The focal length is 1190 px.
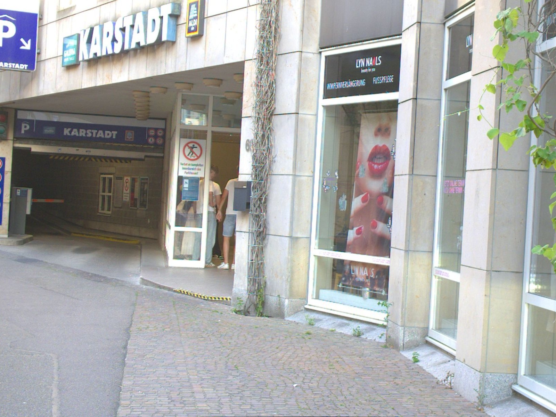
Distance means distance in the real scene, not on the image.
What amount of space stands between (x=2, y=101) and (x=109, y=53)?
782 centimetres

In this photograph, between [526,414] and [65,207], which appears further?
[65,207]

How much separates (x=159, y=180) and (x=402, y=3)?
64.7 ft

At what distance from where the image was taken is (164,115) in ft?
91.4

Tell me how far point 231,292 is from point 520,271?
8.75 meters

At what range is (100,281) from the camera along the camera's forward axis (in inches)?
750

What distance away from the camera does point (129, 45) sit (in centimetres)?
1946

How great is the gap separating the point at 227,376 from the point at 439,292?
8.88ft

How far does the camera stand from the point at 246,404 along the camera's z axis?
8.68 m

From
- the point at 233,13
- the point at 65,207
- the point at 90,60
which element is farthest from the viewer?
the point at 65,207

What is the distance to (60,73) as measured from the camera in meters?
23.5

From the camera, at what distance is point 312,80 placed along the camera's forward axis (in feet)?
47.2

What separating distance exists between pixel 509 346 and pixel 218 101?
13.1 meters

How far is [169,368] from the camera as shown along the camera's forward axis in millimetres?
10194

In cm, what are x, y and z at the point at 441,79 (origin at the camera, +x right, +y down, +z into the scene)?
(160, -126, 1166)

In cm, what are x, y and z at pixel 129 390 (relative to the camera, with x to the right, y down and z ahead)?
(-113, 138, 913)

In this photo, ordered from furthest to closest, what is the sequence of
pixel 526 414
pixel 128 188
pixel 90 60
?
pixel 128 188 → pixel 90 60 → pixel 526 414

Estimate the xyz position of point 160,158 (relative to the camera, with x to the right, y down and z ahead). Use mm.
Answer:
(-3183, -1337, 32216)

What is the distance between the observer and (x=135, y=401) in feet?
28.6

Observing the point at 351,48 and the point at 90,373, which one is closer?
the point at 90,373

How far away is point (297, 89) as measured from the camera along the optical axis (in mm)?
14582

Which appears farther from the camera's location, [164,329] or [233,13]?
[233,13]

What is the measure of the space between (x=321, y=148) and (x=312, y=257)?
132 cm
